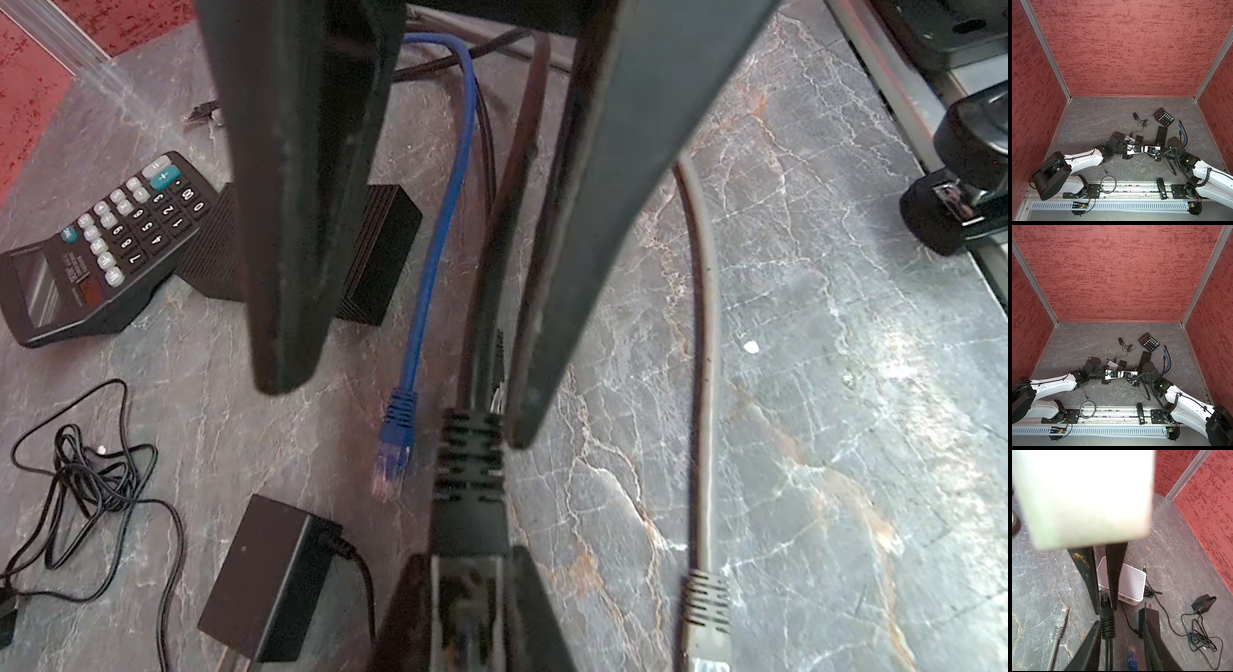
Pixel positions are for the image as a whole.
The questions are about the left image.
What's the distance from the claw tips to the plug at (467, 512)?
17 millimeters
